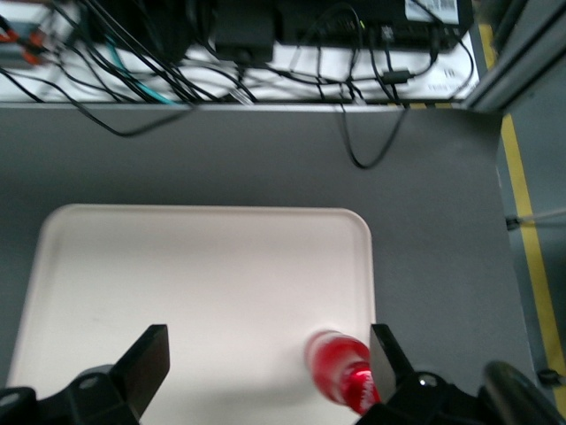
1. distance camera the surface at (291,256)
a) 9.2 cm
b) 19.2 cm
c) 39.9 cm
c) 39.9 cm
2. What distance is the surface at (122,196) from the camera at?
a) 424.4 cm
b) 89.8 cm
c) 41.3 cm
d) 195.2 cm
c) 41.3 cm
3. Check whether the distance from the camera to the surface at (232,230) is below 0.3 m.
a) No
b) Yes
a) No
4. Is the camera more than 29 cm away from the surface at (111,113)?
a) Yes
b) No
a) Yes
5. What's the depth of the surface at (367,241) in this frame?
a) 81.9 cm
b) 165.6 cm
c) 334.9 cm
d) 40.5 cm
d) 40.5 cm
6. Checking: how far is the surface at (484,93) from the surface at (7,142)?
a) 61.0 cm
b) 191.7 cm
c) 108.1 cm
a) 61.0 cm
